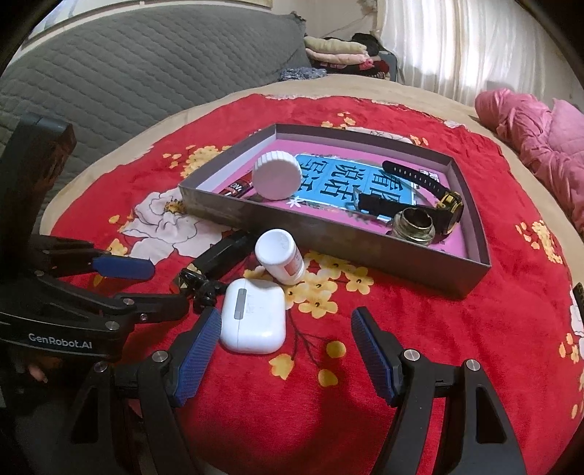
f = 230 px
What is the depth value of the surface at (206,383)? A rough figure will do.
0.12 metres
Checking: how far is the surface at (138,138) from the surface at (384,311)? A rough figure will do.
0.76 metres
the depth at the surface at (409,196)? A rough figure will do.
0.23 metres
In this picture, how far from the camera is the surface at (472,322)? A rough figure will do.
0.13 metres
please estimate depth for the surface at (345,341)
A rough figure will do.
0.14 metres
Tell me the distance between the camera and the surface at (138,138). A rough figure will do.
0.52 metres
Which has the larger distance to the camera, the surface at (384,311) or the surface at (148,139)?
the surface at (148,139)
